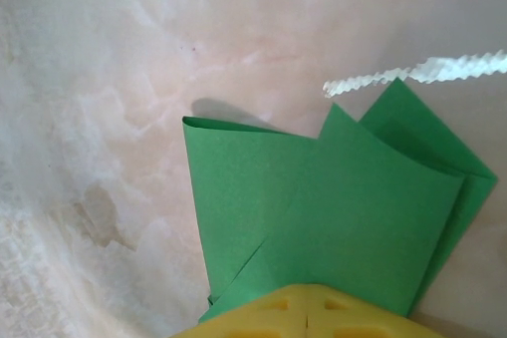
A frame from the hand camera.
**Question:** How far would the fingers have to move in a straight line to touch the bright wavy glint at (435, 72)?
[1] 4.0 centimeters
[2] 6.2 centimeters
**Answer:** 2

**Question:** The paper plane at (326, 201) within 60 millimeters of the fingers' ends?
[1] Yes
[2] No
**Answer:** 1

